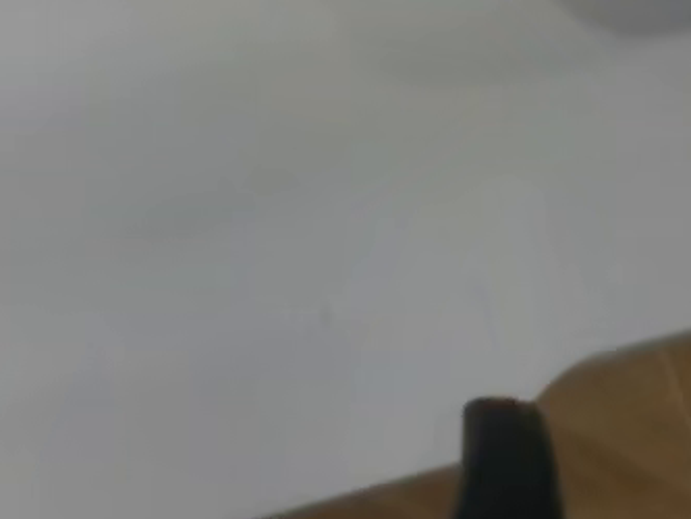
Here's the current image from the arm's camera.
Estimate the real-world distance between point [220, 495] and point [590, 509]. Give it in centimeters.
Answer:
91.8 cm.
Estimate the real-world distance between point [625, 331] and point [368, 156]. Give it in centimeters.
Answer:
12.3 cm.
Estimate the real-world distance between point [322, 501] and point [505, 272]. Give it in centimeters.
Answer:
11.3 cm.
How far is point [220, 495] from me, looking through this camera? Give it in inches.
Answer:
18.8 in.
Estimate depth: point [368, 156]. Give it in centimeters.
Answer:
51.5 cm.
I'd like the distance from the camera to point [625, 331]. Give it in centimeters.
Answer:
49.6 cm.
